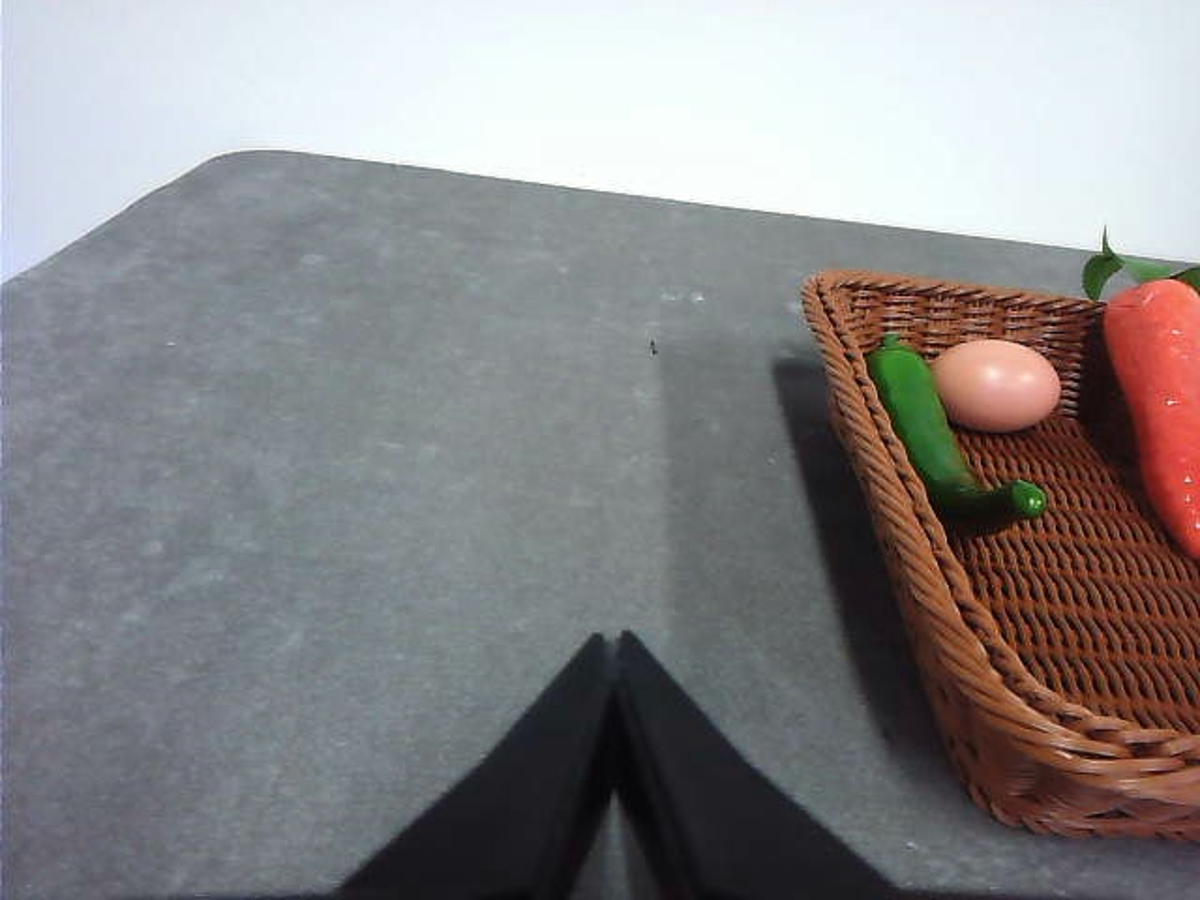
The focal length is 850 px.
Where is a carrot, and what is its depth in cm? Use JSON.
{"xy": [1159, 404], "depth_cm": 37.2}
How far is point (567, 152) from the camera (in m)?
0.704
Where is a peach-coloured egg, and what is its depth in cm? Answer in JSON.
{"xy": [996, 383], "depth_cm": 39.0}
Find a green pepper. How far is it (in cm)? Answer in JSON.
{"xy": [932, 435], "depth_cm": 35.0}
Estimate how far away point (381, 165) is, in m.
0.703
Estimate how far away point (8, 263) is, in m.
0.738
